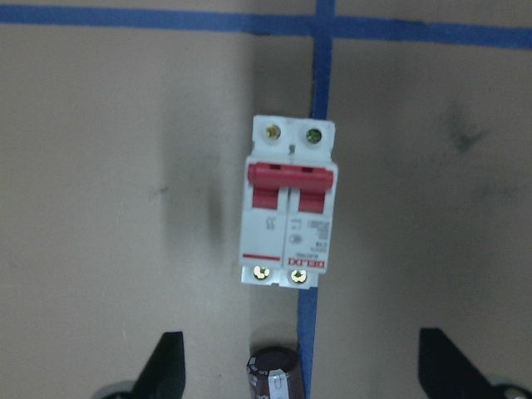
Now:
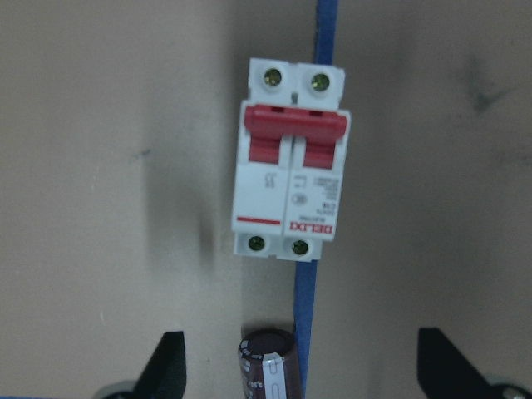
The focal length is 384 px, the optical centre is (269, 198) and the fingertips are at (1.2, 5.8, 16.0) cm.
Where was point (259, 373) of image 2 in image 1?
[265, 387]
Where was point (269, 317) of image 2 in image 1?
[275, 335]
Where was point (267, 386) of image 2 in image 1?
out of view
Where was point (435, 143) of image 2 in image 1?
[423, 178]
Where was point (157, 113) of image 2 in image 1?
[173, 155]
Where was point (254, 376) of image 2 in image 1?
[261, 390]
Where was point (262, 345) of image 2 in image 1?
[268, 362]
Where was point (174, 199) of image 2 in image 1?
[189, 230]
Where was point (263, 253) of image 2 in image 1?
[266, 281]
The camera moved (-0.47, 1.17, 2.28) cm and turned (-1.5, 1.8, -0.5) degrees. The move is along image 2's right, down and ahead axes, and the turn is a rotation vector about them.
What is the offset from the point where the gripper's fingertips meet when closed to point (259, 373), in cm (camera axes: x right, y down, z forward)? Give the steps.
Same point in image 1: (265, 387)
Lens distortion: small
With the camera's turn undone = (265, 387) rotated by (1.5, -1.8, 0.5) degrees = (251, 375)
Parallax in x = 251 - 259 = -8 px, too small to triangulate
Estimated depth ≈ 18.5 cm
Right of the camera = (x - centre x) * depth / focal length = (259 - 269) * 18.5 / 384 = -0.5 cm
Down from the camera = (y - centre y) * depth / focal length = (373 - 198) * 18.5 / 384 = 8.4 cm
Offset = (right, down, depth) - fingertips = (-0.5, 8.4, 18.5) - (1.2, 5.8, 16.0) = (-1.7, 2.6, 2.5) cm
If I closed now, would that point be between the fingertips? no
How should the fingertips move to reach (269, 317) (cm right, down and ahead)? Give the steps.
Same point in image 1: (275, 335)
Lens distortion: small
With the camera's turn undone = (275, 335) rotated by (1.5, -1.8, 0.5) degrees = (262, 324)
Parallax in x = 262 - 269 = -7 px, too small to triangulate
Estimated depth ≈ 20.9 cm
Right of the camera = (x - centre x) * depth / focal length = (269 - 269) * 20.9 / 384 = 0.0 cm
Down from the camera = (y - centre y) * depth / focal length = (317 - 198) * 20.9 / 384 = 6.5 cm
Offset = (right, down, depth) - fingertips = (0.0, 6.5, 20.9) - (1.2, 5.8, 16.0) = (-1.2, 0.7, 4.9) cm
If I closed now, would that point be between the fingertips? no
